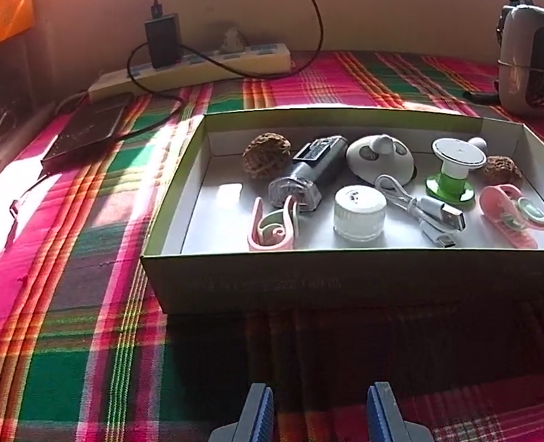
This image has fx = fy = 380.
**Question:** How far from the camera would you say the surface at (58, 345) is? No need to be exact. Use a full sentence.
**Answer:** Measured from the camera, the surface at (58, 345) is 6 inches away.

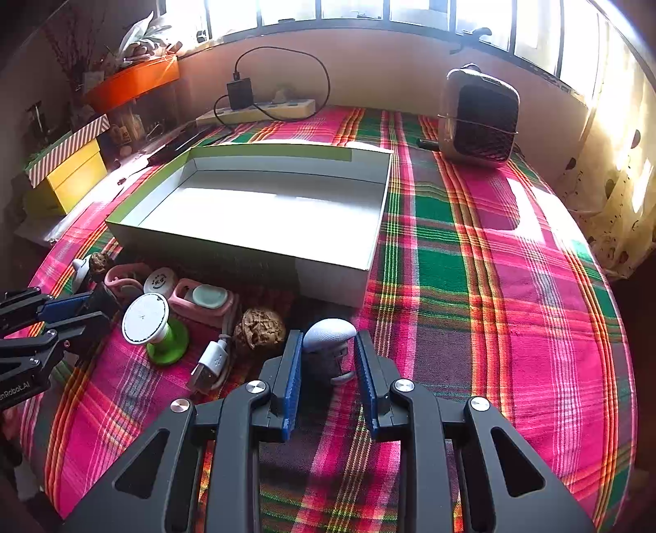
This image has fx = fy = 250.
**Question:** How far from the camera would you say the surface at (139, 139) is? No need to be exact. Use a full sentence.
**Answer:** Measured from the camera, the surface at (139, 139) is 16 inches away.

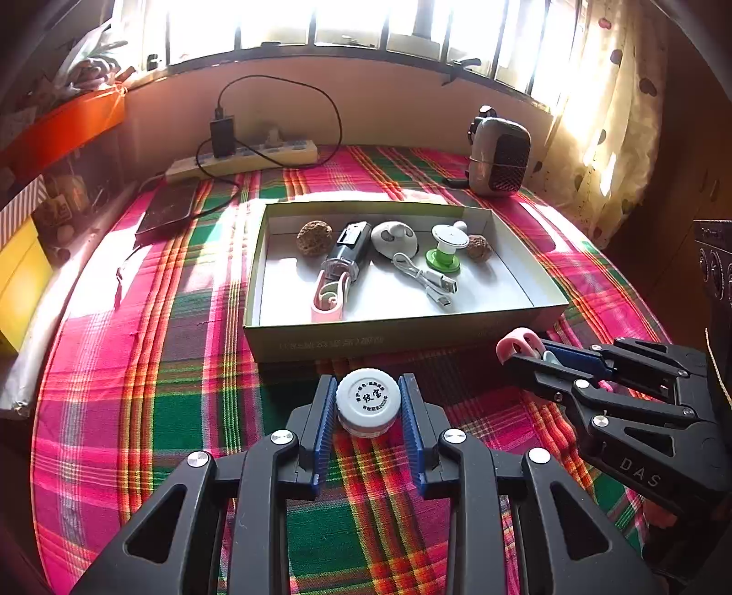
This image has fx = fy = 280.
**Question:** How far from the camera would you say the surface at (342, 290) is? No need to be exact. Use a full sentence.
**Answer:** Measured from the camera, the surface at (342, 290) is 8 inches away.

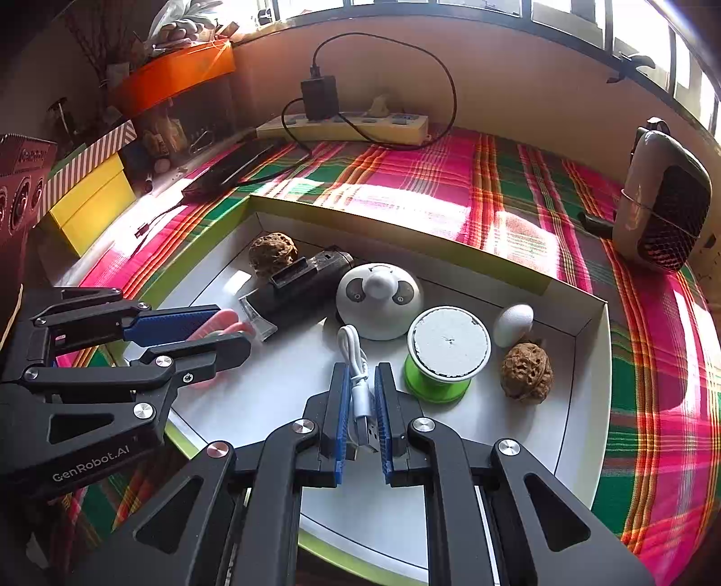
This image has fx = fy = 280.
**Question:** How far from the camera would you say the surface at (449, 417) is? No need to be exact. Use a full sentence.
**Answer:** Measured from the camera, the surface at (449, 417) is 5 inches away.

